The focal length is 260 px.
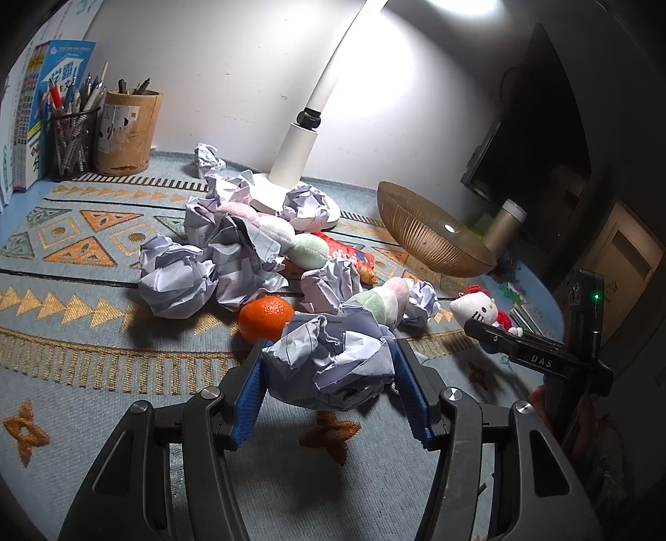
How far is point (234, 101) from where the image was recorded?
12.70 inches

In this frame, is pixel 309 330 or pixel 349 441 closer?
pixel 309 330

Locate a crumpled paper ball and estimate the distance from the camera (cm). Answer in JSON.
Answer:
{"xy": [333, 358], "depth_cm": 8.5}

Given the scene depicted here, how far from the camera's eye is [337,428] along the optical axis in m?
0.147

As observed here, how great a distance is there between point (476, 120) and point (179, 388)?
75.2cm

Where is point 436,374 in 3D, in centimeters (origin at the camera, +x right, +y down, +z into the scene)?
(4.1, 3.7, 8.6)

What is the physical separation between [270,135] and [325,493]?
47.5 cm

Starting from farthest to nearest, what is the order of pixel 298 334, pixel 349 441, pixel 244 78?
pixel 244 78
pixel 349 441
pixel 298 334

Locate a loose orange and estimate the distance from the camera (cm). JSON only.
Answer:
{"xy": [266, 318], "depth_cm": 15.7}

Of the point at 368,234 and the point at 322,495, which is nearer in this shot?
the point at 322,495

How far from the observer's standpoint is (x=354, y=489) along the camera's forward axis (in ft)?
0.376

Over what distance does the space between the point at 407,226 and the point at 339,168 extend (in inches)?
8.24

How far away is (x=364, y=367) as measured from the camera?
85mm

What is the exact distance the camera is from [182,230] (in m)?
0.231

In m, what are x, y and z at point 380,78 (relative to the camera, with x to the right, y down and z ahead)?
(0.095, -0.375, 0.368)

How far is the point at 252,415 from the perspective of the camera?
0.079 metres

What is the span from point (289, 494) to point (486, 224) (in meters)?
0.848

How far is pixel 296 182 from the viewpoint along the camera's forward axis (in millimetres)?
389

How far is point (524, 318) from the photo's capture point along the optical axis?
42.0cm
